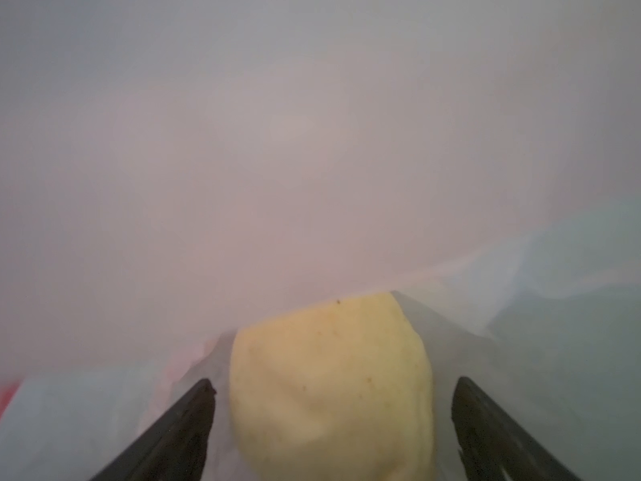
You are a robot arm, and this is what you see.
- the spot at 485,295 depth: 0.125 meters
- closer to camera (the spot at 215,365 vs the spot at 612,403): the spot at 612,403
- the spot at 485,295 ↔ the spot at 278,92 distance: 0.213 meters
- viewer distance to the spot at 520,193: 0.141 meters
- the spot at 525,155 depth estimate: 0.149 meters
